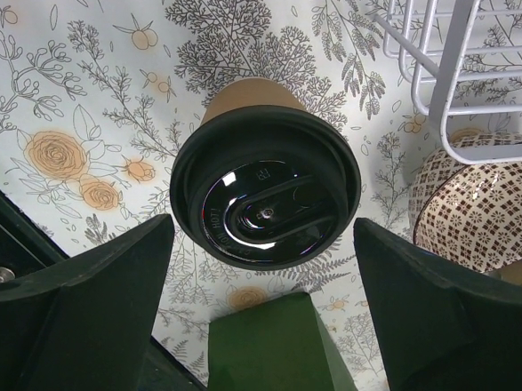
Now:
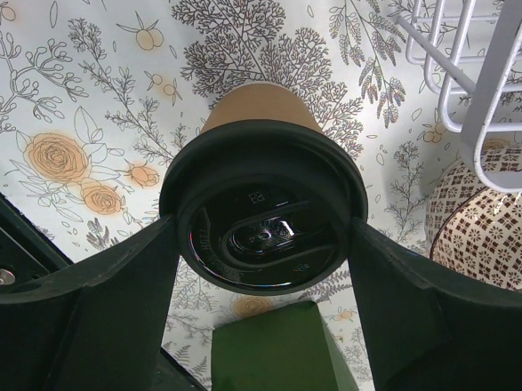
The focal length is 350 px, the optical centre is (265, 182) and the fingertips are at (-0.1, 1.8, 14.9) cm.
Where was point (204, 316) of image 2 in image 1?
[200, 310]
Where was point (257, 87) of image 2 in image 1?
[248, 82]
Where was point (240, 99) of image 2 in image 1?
[235, 92]
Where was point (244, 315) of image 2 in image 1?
[239, 308]
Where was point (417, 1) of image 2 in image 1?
[391, 0]
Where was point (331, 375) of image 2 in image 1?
[324, 365]
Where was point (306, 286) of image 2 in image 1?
[308, 259]
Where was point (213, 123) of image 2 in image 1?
[215, 112]
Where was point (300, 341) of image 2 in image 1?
[294, 330]
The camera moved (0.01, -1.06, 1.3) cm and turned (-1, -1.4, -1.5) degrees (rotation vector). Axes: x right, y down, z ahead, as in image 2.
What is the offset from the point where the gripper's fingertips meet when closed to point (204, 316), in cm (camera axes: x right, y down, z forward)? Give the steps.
Match in image 1: (200, 310)
Lens distortion: small
Corrected for the turn = (200, 310) rotated by (1, 1.4, 1.5) degrees = (206, 301)
Parallax in y = 301 - 316 = -15 px
Pixels from centre = 301 - 182 = 119 px
Depth = (focal length * move down - pixels from centre * move ahead) / parallax = (350 * (-1.06) - 119 * 1.3) / (-15) = (-371 - 154.7) / (-15) = -525.7 / (-15) = 35.0 cm
Right of the camera = (x - centre x) * depth / focal length = (204 - 265) * 35.0 / 350 = -6.1 cm
Down from the camera = (y - centre y) * depth / focal length = (316 - 182) * 35.0 / 350 = 13.4 cm
From the fingertips = (right, down, depth) - fingertips = (-6.1, 13.4, 35.0) - (-0.1, 1.8, 14.9) = (-6.0, 11.6, 20.1) cm
If I closed now, would that point be between the fingertips? no
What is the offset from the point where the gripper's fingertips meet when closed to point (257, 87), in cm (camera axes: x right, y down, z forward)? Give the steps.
Match in image 1: (248, 82)
Lens distortion: small
Corrected for the turn = (248, 82) rotated by (1, 1.4, 1.5) degrees = (259, 75)
Parallax in y = 75 - 87 = -12 px
Pixels from centre = 75 - 182 = -107 px
Depth = (focal length * move down - pixels from centre * move ahead) / parallax = (350 * (-1.06) - (-107) * 1.3) / (-12) = (-371 - (-139.1)) / (-12) = -231.9 / (-12) = 19.3 cm
Right of the camera = (x - centre x) * depth / focal length = (257 - 265) * 19.3 / 350 = -0.4 cm
Down from the camera = (y - centre y) * depth / focal length = (87 - 182) * 19.3 / 350 = -5.2 cm
From the fingertips = (right, down, depth) - fingertips = (-0.4, -5.2, 19.3) - (-0.1, 1.8, 14.9) = (-0.3, -7.0, 4.4) cm
If I closed now, would that point be between the fingertips? no
